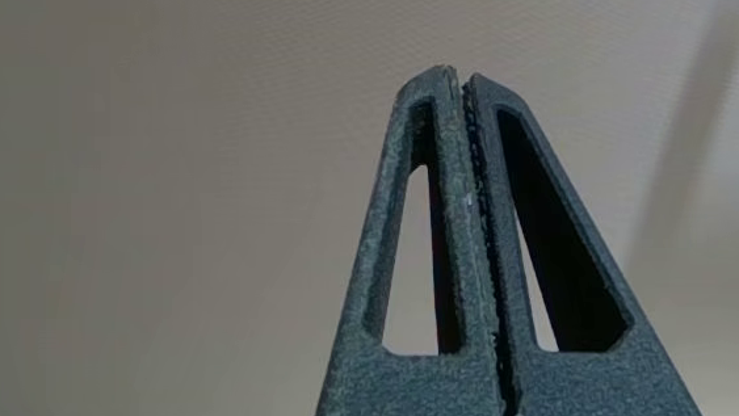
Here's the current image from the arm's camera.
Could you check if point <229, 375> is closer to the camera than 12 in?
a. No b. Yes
a
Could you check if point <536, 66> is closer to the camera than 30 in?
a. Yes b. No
a
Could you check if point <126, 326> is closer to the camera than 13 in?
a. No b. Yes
a
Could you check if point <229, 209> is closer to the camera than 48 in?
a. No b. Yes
b
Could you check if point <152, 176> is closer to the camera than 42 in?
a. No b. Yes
b
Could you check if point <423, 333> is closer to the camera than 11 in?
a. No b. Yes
a
